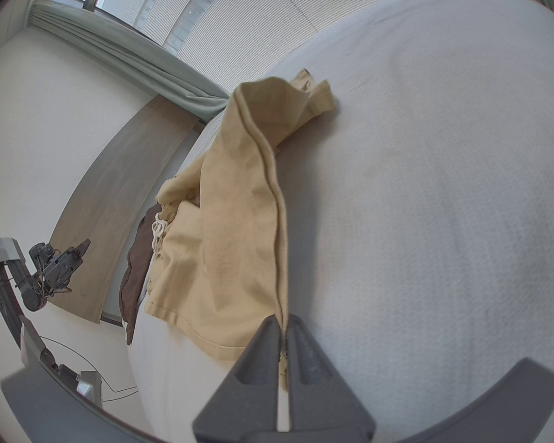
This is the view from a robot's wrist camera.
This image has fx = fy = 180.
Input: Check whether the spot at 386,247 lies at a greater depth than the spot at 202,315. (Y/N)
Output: N
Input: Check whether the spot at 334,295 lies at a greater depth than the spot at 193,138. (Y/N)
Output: N
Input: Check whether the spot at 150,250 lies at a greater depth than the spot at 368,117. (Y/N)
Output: Y
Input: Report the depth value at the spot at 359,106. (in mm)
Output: That's 121 mm.
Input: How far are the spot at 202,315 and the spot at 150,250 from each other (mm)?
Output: Approximately 399 mm.
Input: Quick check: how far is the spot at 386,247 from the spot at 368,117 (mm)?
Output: Approximately 99 mm.
